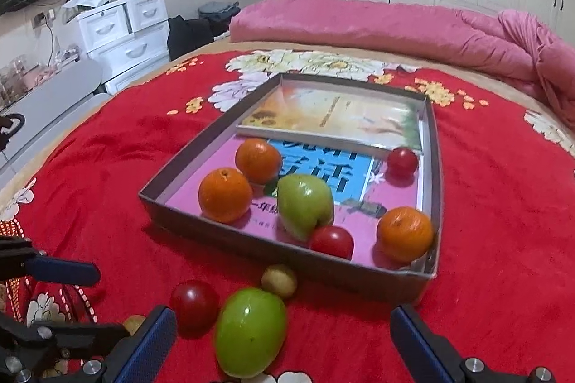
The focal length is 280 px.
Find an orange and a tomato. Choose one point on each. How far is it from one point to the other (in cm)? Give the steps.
Orange: pixel (224, 193), depth ≈ 19.3 cm
Tomato: pixel (329, 240), depth ≈ 16.9 cm
Difference in the image plane ≈ 7.8 cm
Depth difference = 19.3 − 16.9 = 2.4 cm
Total distance = √(difference in the image plane² + depth difference²) = √(7.8² + 2.4²) = 8.2 cm
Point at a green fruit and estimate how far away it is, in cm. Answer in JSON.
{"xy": [251, 323], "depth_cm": 14.0}
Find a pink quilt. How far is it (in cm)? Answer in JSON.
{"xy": [279, 19], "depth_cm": 65.0}
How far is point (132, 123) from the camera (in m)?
0.360
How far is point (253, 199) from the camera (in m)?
0.233
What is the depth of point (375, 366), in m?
0.141
